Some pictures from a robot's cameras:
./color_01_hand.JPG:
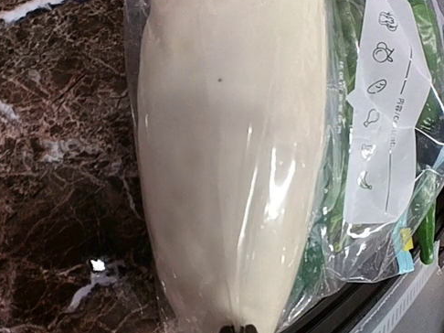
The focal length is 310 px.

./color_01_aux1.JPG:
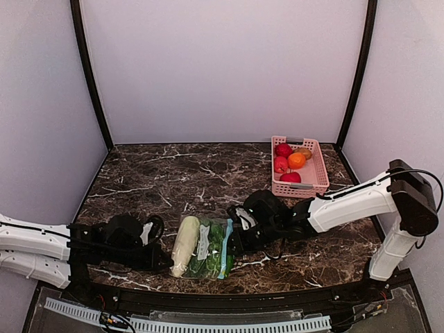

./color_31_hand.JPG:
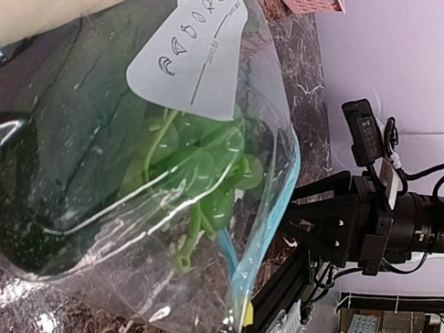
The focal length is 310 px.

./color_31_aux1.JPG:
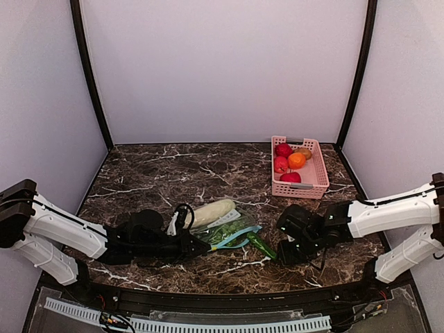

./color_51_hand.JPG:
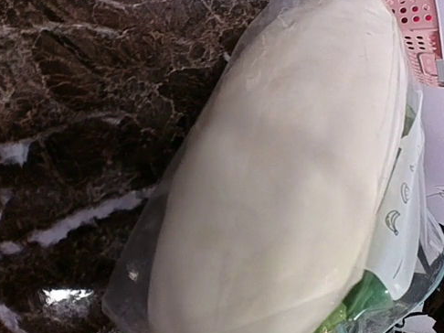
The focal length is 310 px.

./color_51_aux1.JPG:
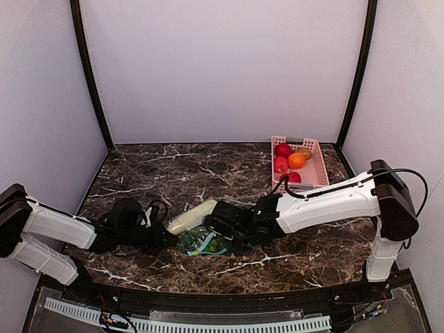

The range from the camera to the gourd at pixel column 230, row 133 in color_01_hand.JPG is 3.4 inches.
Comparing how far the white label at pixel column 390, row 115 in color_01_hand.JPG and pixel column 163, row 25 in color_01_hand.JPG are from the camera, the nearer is pixel column 163, row 25 in color_01_hand.JPG.
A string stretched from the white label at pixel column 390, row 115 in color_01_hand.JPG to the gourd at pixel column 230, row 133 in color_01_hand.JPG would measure 3.0 inches.
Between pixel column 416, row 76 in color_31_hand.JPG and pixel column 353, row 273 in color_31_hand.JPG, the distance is 19.5 inches.
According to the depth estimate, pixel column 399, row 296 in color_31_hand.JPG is 25.6 inches from the camera.
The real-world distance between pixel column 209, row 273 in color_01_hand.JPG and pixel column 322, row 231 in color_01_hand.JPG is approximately 2.3 inches.
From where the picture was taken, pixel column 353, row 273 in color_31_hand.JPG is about 28.0 inches away.
